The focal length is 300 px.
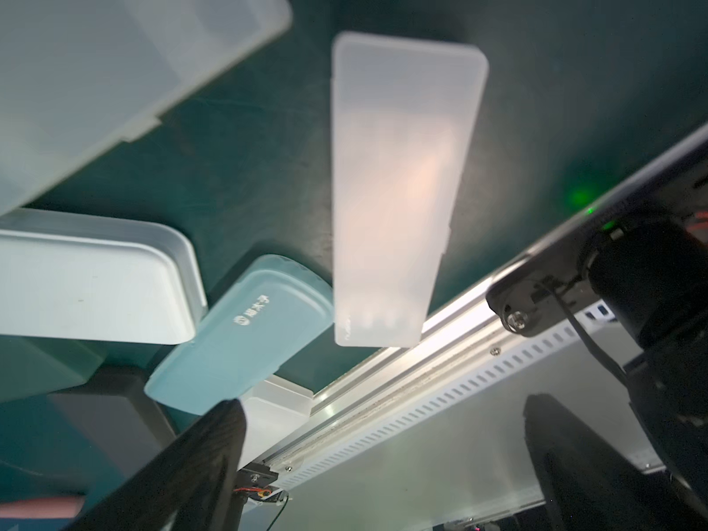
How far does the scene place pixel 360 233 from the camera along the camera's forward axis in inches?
7.58

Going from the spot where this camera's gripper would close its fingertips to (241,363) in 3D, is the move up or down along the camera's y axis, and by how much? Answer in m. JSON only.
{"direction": "down", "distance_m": 0.031}

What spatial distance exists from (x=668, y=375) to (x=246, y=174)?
0.773ft

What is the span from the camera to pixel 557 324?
260 millimetres

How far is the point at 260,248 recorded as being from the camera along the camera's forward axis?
218mm

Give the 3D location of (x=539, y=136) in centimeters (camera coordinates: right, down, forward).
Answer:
(11.0, -7.1, 16.4)

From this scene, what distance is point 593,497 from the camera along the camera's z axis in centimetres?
6.7

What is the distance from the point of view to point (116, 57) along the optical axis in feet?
0.494

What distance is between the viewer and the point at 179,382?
0.953ft

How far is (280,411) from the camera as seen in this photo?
1.041 feet

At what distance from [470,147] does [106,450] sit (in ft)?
1.595

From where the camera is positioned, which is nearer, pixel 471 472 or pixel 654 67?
pixel 654 67

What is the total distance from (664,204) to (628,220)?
2.5 centimetres

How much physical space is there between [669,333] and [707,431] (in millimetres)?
52

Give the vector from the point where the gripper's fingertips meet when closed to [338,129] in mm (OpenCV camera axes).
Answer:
(-16, -114, 59)

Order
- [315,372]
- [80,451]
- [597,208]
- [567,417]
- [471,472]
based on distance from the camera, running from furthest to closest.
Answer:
1. [471,472]
2. [80,451]
3. [315,372]
4. [597,208]
5. [567,417]

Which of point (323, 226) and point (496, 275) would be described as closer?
point (323, 226)

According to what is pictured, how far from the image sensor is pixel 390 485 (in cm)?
49.8

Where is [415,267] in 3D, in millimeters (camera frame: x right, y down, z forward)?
(44, 1, 206)

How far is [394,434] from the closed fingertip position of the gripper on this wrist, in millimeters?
336

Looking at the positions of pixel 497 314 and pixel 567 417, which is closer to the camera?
pixel 567 417

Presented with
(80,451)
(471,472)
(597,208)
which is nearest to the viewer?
(597,208)

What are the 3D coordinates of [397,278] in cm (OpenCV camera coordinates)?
(3.3, 0.8, 21.3)

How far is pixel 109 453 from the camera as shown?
1.252 ft

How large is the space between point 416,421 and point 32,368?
0.365m

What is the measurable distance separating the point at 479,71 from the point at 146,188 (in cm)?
20.0

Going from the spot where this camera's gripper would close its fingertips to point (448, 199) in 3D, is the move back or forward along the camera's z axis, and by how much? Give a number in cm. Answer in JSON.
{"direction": "forward", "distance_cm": 7.9}
